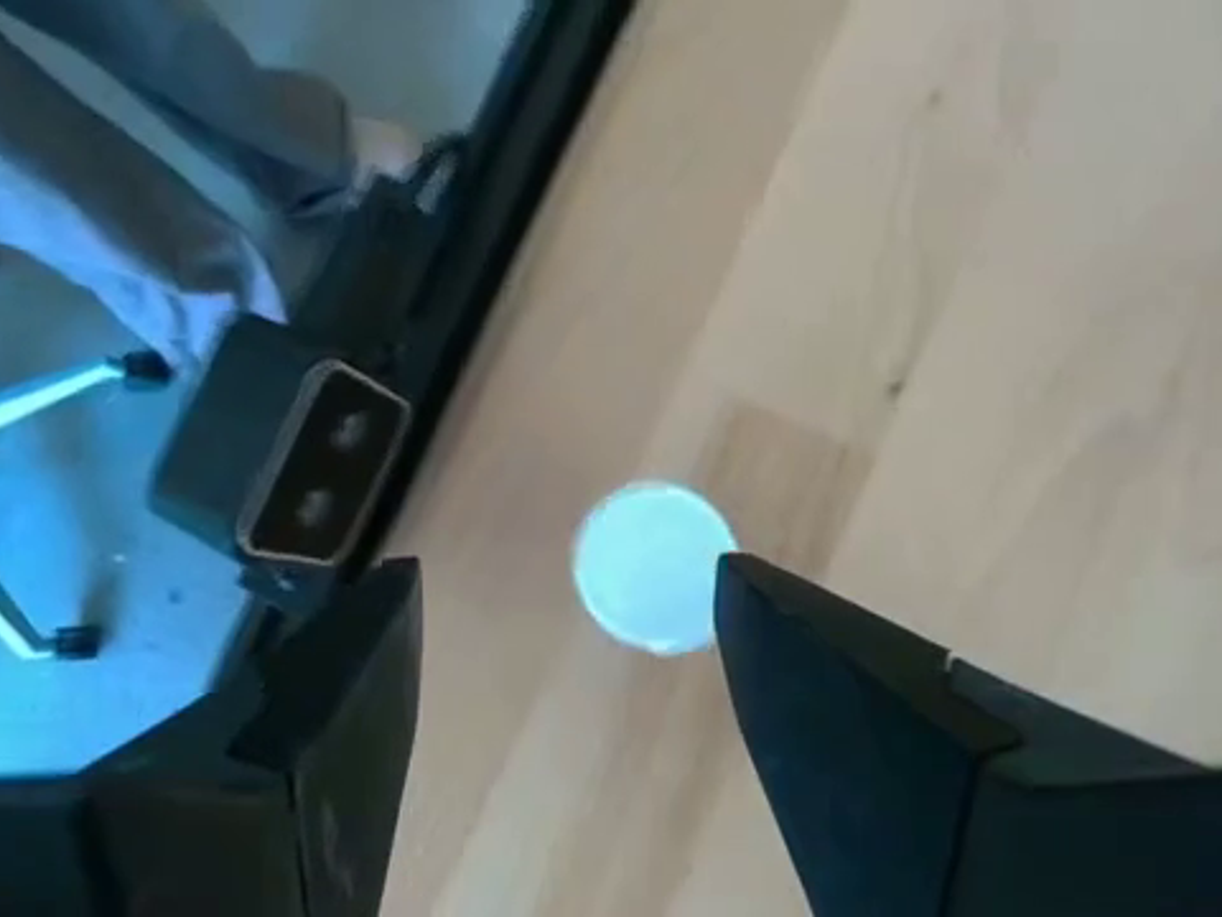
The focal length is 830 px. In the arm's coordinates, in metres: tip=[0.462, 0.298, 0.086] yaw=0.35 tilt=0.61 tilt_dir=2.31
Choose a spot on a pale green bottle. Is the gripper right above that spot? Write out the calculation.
Pale green bottle: at (655, 566)
Spot straight below the gripper: (606, 601)
Offset right in the image: about 0.008 m
Offset up in the image: about 0.005 m
Image right, in the arm's axes = (cos(yaw), sin(yaw)) = (cos(0.35), sin(0.35)) = (0.939, 0.343)
Image up, in the arm's axes = (-sin(yaw), cos(yaw)) = (-0.343, 0.939)
Move = offset right * image right + offset up * image up = 0.008 * (0.939, 0.343) + 0.005 * (-0.343, 0.939) = (0.006, 0.007) m
Goal = tip + move = (0.462, 0.298) + (0.006, 0.007) = (0.468, 0.305) m
Distance to move = sqrt(0.006^2 + 0.007^2) = 0.009 m
Lined up (within 0.02 m)? 0.009 < 0.02, so yes
